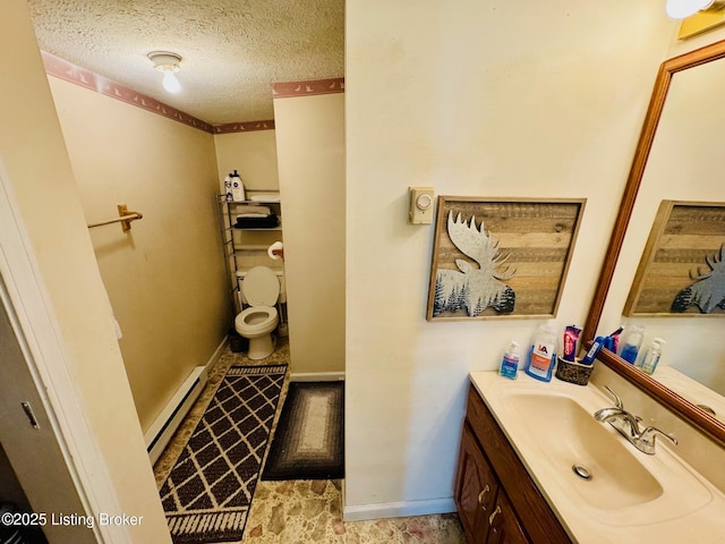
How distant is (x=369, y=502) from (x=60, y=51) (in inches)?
102

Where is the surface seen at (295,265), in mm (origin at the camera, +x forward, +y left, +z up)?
(2176, 528, 49)

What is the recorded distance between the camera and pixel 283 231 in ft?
6.86

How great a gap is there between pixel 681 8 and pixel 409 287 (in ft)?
3.61

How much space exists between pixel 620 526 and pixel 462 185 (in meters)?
1.01

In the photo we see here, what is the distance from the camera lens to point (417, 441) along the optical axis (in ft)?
4.30

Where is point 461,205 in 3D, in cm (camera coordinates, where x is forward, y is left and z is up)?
(99, -35, 24)

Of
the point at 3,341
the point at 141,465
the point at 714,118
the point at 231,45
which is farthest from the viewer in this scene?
the point at 231,45

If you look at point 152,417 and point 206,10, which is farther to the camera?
point 152,417

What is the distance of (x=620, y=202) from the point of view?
1035 millimetres

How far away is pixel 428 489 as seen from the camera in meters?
1.41

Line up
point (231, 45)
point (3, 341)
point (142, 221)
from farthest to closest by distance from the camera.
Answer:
point (142, 221) → point (231, 45) → point (3, 341)

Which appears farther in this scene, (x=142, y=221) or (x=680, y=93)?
(x=142, y=221)

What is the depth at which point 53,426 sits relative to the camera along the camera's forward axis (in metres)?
0.68

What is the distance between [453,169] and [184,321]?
229 cm

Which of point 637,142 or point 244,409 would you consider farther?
point 244,409

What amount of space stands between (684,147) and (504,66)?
630 mm

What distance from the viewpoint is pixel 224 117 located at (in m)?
2.43

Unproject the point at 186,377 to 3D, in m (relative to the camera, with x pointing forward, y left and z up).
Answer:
(2.21, 1.40, -0.84)

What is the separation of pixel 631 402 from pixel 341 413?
1.69m

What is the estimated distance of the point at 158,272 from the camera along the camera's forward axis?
76.9 inches

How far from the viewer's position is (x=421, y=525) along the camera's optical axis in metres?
1.41

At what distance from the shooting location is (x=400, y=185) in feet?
3.19
